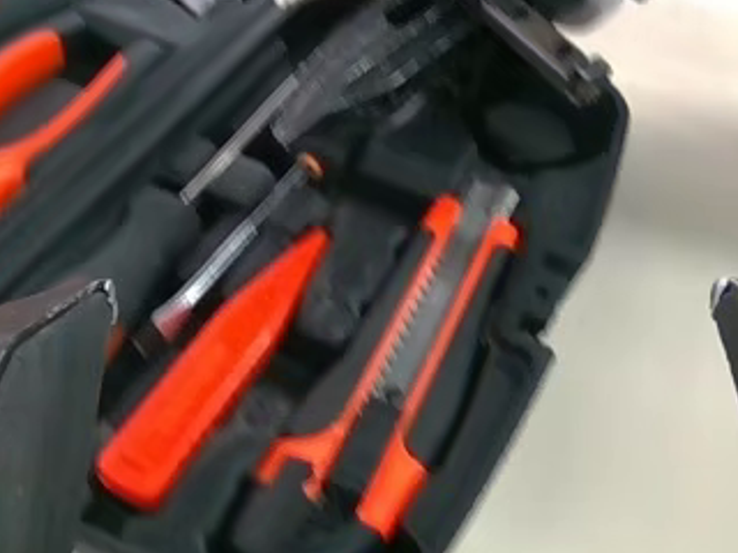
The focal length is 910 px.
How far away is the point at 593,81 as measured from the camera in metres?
0.309

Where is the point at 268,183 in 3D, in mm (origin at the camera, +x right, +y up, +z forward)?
(-33, 31, 300)

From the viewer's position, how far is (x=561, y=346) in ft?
0.982

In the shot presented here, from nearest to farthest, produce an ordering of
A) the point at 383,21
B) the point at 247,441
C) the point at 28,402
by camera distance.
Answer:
1. the point at 28,402
2. the point at 247,441
3. the point at 383,21

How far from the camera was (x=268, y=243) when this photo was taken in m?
0.284

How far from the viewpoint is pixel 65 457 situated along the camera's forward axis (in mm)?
87

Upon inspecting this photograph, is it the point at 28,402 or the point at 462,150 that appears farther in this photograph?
the point at 462,150

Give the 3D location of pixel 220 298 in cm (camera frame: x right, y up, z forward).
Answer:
(-4.4, -0.7, 26.8)

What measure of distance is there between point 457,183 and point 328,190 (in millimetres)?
44

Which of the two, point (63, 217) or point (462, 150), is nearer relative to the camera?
point (63, 217)

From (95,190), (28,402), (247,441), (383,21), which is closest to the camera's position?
(28,402)

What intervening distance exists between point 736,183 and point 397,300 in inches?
6.80

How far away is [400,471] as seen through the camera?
23.3 centimetres

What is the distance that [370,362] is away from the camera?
0.255 m

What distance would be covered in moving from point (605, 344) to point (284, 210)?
11.3cm

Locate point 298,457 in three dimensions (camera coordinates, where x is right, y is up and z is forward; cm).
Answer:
(-1.8, -4.6, 23.3)

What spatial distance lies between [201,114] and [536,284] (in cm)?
13.0

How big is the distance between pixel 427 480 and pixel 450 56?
0.516 ft

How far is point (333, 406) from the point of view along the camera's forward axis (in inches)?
9.64

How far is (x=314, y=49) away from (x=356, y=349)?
155 mm

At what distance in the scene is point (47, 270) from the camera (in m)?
0.260

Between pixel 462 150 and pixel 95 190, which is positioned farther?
pixel 462 150

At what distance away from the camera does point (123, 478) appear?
0.716 feet
